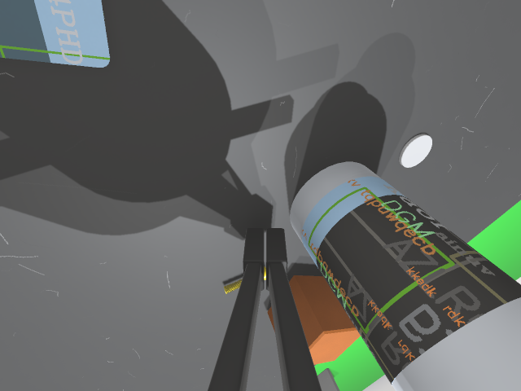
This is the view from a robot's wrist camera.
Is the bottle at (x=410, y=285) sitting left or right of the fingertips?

Right.

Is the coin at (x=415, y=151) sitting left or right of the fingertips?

Right.

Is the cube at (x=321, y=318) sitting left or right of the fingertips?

Right.

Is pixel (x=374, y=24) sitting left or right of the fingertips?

Right.

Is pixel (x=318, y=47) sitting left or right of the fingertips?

Right.

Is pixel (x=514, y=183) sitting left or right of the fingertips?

Right.

